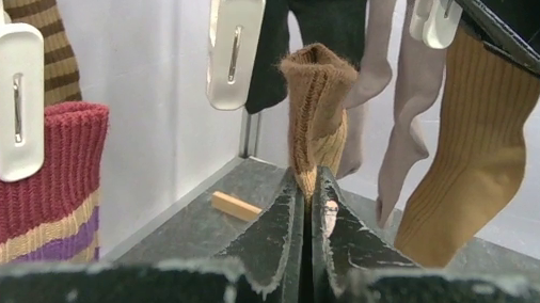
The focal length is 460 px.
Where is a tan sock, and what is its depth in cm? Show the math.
Position in the image: (319, 75)
Endpoints: (315, 44), (328, 167)
Size in the image = √((328 - 315)² + (167 - 44)²) = 124 px
Physical size ≈ 3.6 cm
Depth = focal length × physical size / size in the image = 460 × 3.6 / 124 = 13.4 cm
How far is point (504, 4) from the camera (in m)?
0.20
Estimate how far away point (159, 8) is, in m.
0.59
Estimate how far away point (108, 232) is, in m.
0.61
